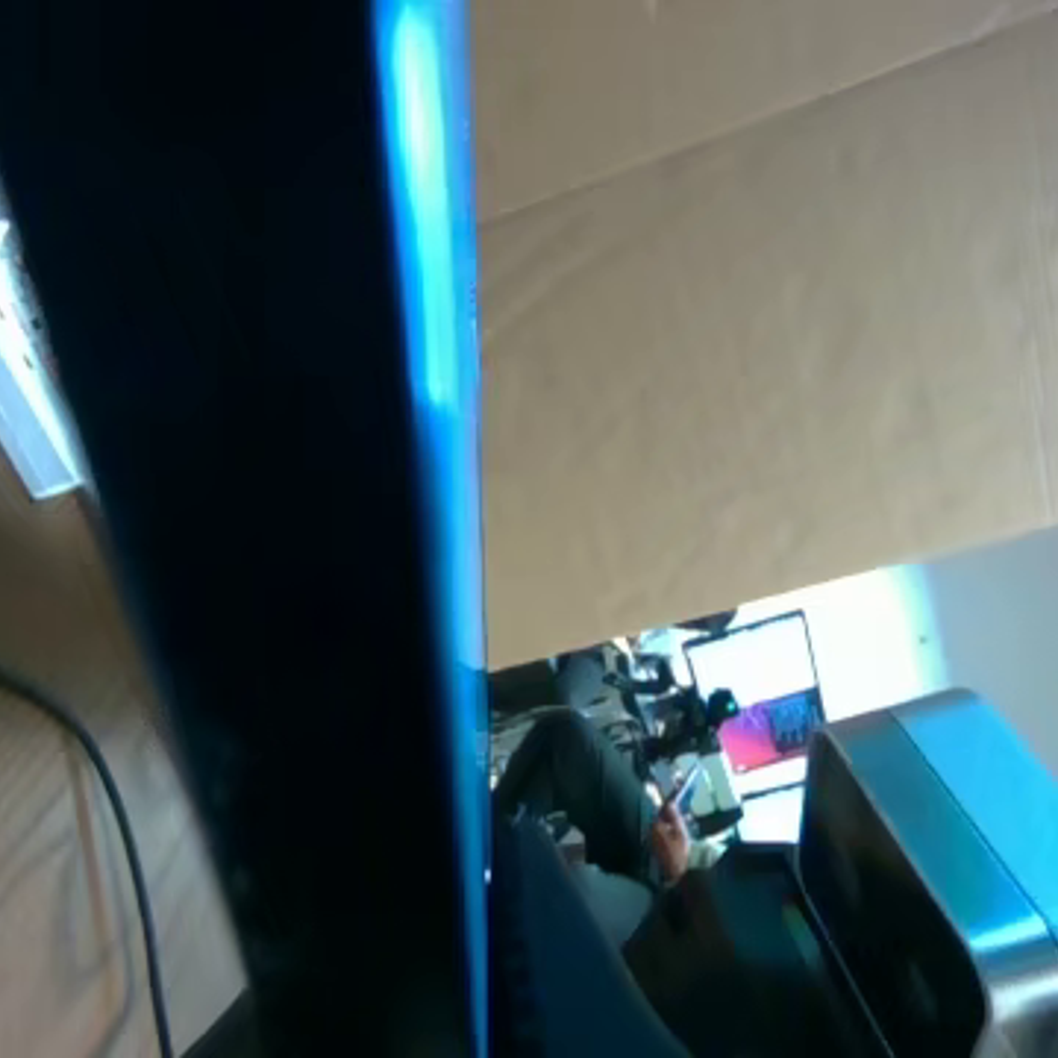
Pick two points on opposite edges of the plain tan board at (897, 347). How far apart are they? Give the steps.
Physical size ≈ 40.0 cm
Edge pixels: (833, 96), (949, 549)
Size in pixels = √((949 − 833)² + (549 − 96)²) = 468 px
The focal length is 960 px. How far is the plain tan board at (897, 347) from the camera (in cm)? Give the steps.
Depth = focal length × physical size ÷ size in pixels = 960 × 40.0 ÷ 468 = 82.1 cm
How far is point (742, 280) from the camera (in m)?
0.77
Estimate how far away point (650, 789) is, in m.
2.15
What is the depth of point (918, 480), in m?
0.83
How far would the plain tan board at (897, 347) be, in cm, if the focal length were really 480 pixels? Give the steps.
Depth = focal length × physical size ÷ size in pixels = 480 × 40.0 ÷ 468 = 41.0 cm
